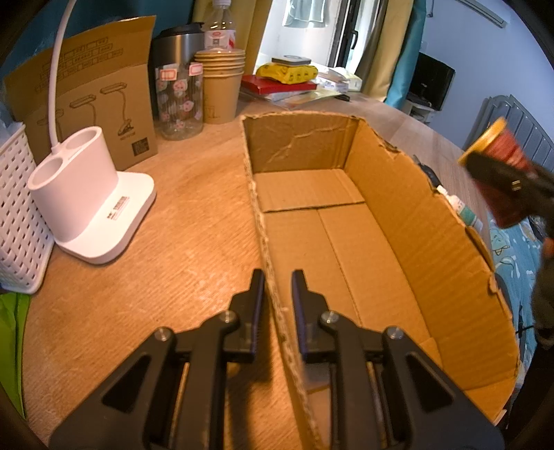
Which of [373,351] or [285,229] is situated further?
[285,229]

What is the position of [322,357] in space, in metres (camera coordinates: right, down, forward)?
(0.018, 0.050, 0.066)

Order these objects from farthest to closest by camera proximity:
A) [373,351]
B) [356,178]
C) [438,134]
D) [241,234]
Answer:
[438,134] → [356,178] → [241,234] → [373,351]

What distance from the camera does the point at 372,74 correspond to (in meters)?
0.873

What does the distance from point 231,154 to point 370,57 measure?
115.4 centimetres

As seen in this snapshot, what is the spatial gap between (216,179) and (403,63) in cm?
119.6

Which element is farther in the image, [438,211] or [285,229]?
[285,229]

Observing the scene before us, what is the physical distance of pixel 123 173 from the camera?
7.01 inches

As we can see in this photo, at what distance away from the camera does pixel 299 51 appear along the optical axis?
181.9 centimetres

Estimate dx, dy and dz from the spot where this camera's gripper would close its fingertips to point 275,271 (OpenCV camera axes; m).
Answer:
(0.001, -0.001, 0.014)

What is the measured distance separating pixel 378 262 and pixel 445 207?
70 mm

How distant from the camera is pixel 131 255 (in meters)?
0.136

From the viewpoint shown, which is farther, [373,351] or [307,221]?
[307,221]

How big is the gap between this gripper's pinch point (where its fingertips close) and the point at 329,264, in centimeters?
4.5

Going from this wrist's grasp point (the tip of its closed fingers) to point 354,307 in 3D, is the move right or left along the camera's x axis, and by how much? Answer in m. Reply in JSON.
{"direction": "right", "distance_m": 0.055}

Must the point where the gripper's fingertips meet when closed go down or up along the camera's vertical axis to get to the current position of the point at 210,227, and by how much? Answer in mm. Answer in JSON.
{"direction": "up", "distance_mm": 32}

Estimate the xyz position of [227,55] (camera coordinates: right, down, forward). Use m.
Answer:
(-0.063, -0.223, 0.211)

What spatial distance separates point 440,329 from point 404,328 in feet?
0.102

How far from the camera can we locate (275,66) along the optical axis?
36.3 centimetres

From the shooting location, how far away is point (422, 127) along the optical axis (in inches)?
18.41

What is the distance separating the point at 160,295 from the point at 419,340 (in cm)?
18.8

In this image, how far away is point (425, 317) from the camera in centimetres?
12.2

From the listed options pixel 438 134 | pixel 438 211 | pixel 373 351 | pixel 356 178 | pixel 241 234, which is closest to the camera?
pixel 373 351

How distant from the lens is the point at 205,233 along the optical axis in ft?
0.526

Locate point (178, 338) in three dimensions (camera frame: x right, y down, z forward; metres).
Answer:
(-0.038, 0.045, 0.068)

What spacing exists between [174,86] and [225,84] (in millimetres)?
80

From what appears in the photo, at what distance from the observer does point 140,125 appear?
18.7 centimetres
